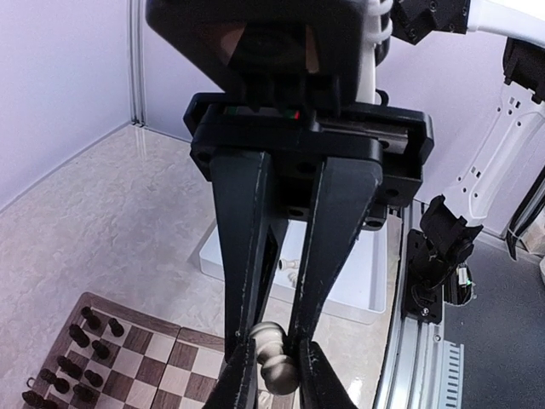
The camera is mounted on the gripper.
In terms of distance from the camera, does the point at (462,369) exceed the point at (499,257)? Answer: no
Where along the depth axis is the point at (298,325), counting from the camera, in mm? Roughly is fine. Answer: It's roughly 92 mm from the lens.
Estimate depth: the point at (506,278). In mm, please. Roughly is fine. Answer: Approximately 479 mm.
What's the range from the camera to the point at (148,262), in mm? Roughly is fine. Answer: Roughly 417 mm from the viewpoint.
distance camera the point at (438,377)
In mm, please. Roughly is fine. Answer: 325 mm from the camera.
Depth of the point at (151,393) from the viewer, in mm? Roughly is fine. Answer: About 257 mm.
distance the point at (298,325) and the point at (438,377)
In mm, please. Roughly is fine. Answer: Around 376 mm.
